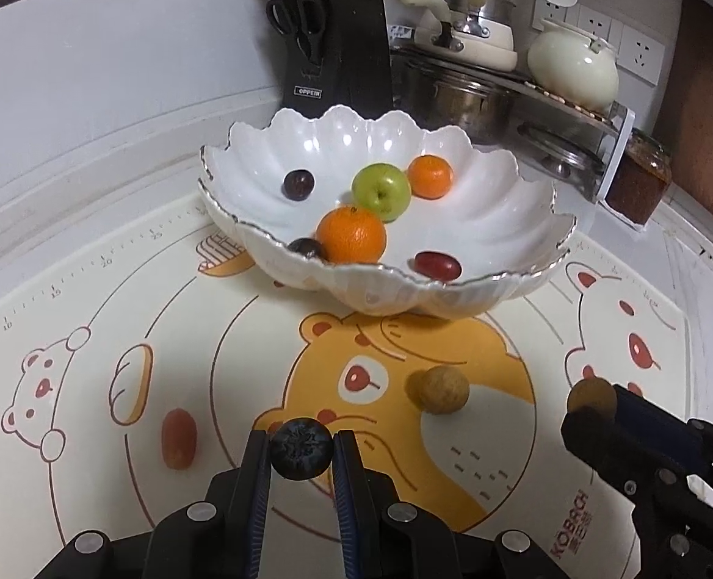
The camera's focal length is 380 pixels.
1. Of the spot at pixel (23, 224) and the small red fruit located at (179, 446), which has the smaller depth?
The small red fruit located at (179, 446)
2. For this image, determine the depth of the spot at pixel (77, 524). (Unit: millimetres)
114 mm
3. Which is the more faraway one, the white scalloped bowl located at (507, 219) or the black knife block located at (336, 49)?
The black knife block
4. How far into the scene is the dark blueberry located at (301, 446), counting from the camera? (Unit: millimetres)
109 mm
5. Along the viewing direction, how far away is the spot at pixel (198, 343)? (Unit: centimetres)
20.8 cm
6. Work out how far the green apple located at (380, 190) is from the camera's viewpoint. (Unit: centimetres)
28.8 cm
